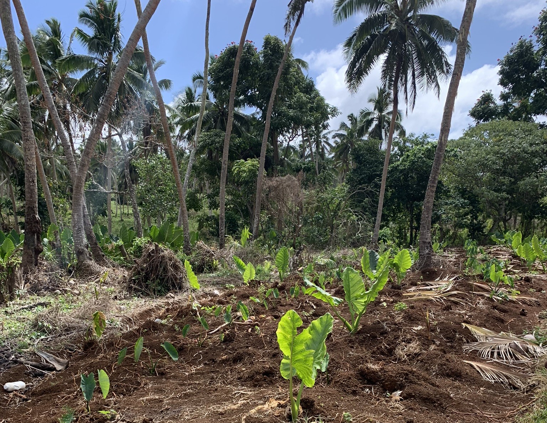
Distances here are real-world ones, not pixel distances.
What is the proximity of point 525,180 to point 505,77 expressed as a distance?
732 centimetres

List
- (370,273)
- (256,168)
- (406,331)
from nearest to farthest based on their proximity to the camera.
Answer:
(406,331)
(370,273)
(256,168)

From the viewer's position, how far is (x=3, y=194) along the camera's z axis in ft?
128

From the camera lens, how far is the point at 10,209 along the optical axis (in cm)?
2484

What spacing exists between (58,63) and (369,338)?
17588mm

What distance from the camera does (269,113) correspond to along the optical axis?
15.2m

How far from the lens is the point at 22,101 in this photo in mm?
7078

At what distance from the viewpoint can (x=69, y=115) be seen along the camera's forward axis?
11.5 metres

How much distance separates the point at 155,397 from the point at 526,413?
2.72m

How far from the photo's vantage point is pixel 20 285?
632 cm

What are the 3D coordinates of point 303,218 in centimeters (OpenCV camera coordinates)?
(128, 29, 1552)

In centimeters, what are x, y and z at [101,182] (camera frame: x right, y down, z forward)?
(-1648, -281, 3547)

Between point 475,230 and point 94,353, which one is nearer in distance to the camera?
point 94,353

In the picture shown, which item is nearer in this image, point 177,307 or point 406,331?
point 406,331

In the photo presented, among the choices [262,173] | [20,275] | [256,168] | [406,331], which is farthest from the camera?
[256,168]

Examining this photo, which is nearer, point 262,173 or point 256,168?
point 262,173

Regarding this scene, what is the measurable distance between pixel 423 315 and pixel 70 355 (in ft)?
13.5

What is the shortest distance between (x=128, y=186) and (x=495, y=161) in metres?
15.3

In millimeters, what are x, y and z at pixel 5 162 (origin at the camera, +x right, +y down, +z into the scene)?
(-13102, -2408, 18094)

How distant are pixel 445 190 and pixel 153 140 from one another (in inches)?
504

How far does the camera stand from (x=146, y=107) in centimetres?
1806

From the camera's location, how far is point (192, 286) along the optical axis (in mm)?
5742

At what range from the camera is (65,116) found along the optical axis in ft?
37.0
